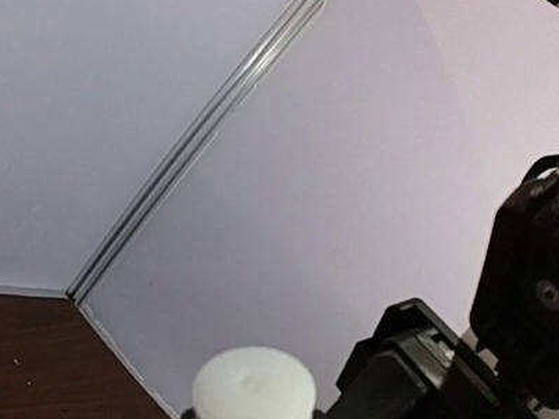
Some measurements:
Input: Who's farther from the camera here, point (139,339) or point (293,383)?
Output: Point (139,339)
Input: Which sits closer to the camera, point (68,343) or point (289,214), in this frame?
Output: Point (68,343)
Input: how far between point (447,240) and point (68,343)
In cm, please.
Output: 59.3cm
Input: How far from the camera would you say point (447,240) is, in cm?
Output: 67.8cm
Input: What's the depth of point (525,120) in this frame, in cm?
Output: 67.4cm
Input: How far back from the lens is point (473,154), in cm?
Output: 69.1cm
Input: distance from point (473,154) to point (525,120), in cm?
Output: 10.7cm
